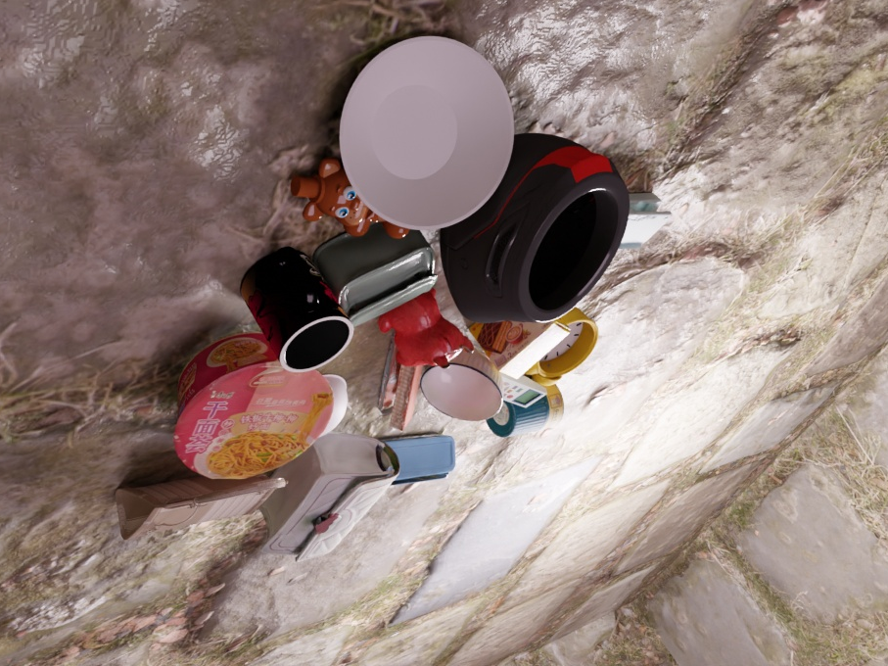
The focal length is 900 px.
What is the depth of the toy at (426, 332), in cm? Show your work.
Edge pixels: (407, 301), (444, 367)
True size ≈ 9.0 cm
Size in the image = sqrt((444 - 407)^2 + (367 - 301)^2) = 76 px
Depth = focal length * true size / size in the image = 900 * 9.0 / 76 = 106.6 cm
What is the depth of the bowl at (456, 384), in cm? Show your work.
Edge pixels: (419, 384), (501, 384)
True size ≈ 11.4 cm
Size in the image = 501 - 419 = 82 px
Depth = focal length * true size / size in the image = 900 * 11.4 / 82 = 125.1 cm
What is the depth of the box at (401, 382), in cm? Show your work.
Edge pixels: (392, 335), (403, 430)
True size ≈ 13.1 cm
Size in the image = sqrt((403 - 392)^2 + (430 - 335)^2) = 96 px
Depth = focal length * true size / size in the image = 900 * 13.1 / 96 = 122.8 cm
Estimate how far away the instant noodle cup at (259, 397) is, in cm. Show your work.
Edge pixels: (180, 408), (345, 407)
True size ≈ 18.4 cm
Size in the image = sqrt((345 - 180)^2 + (408 - 407)^2) = 165 px
Depth = focal length * true size / size in the image = 900 * 18.4 / 165 = 100.4 cm
